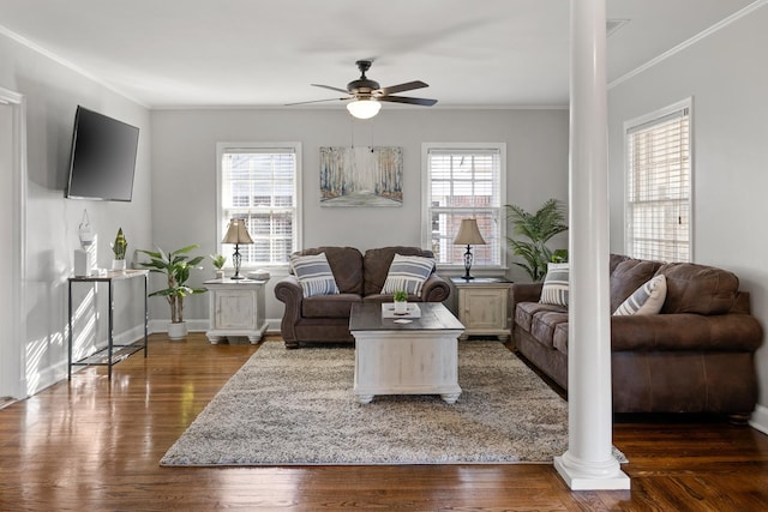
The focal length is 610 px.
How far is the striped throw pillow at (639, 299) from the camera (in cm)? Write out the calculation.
Edges: (613, 315), (664, 274)
True span ~ 44.2 cm
Span in the image = sqrt((664 - 613)**2 + (315 - 274)**2) = 65 px
Distance from the camera = focal length * true span / span in the image = 610 * 44.2 / 65 = 414.8 cm
